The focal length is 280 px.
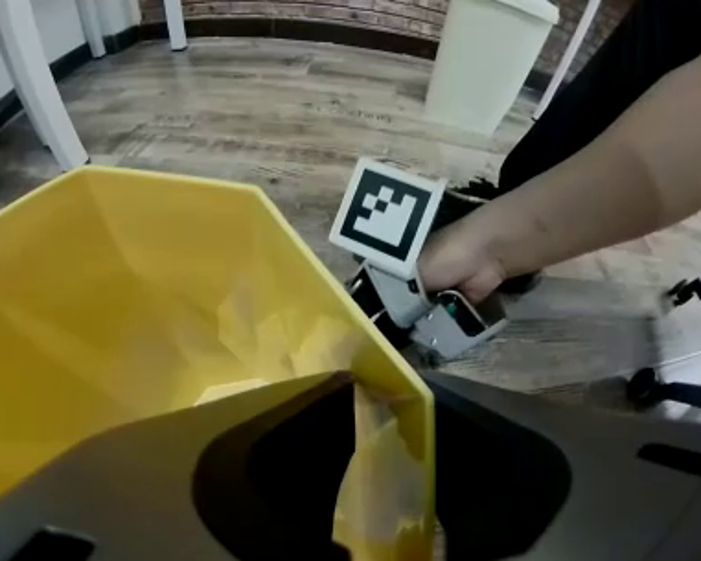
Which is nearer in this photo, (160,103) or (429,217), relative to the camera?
(429,217)

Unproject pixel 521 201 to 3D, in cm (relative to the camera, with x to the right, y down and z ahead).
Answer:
(12.8, -5.7, 17.9)

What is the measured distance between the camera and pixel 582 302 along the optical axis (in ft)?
1.443

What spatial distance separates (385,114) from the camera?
27.41 inches

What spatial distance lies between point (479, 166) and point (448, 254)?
0.561 metres

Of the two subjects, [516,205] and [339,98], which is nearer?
[516,205]

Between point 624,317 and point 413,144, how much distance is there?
63.7cm

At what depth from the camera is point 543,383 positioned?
363 millimetres

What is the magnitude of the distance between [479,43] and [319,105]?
0.471 meters

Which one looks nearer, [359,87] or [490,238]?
[490,238]

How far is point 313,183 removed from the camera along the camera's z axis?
1.699 feet

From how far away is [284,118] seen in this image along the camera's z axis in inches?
24.84

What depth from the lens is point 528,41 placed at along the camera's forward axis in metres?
0.457

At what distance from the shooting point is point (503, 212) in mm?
185

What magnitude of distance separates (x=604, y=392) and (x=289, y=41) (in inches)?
63.77

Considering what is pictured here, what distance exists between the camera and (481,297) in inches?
8.39

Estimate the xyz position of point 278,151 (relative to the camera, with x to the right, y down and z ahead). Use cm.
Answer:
(-16.2, -27.8, 55.9)

